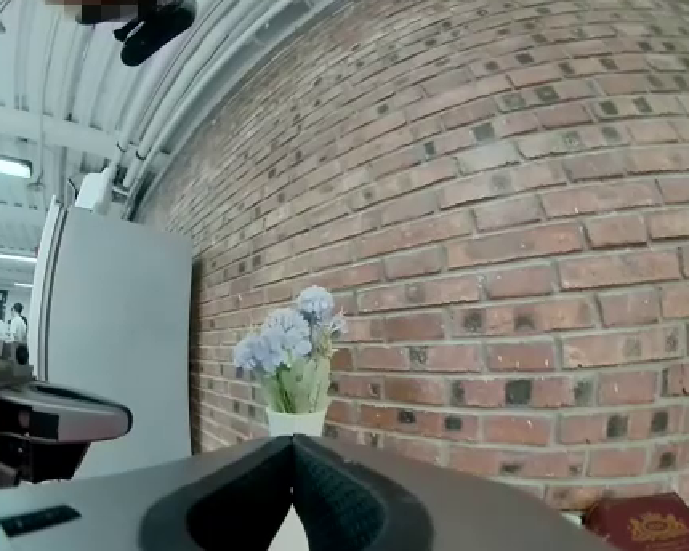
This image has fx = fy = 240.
Which has the larger distance to the camera, the point at <372, 130> or the flowers near <290, 338>? Use a full sentence.
Answer:
Between the point at <372, 130> and the flowers near <290, 338>, the one lying at greater depth is the point at <372, 130>.
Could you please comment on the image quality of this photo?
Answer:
The photo is evenly lit but somewhat soft, with noticeable wide-angle distortion.
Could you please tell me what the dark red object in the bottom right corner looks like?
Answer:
A dark red item with a gold emblem
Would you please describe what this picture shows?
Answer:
A wide-angle view from a gripper shows pale blue flowers in a white vase in front of a brick wall, with a tall pale grey cabinet-like object to the left and white pipes overhead.
